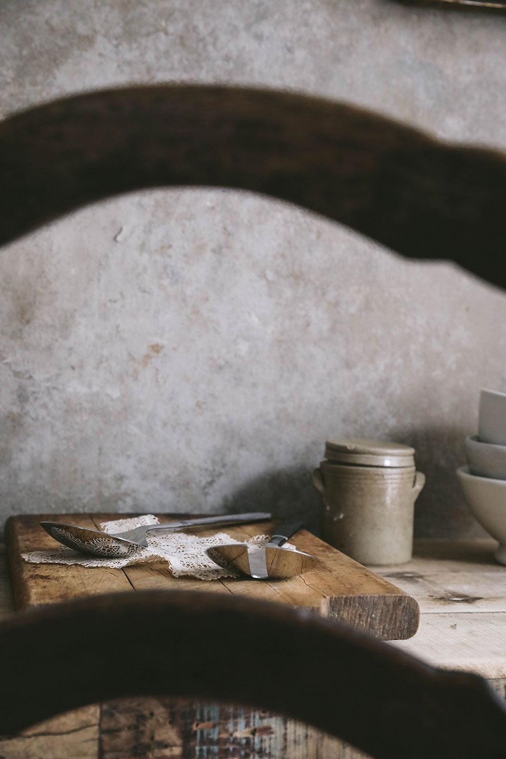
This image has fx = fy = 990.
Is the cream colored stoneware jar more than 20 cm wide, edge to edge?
No
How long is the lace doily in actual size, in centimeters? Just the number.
29.1
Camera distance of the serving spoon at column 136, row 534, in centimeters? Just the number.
109.8
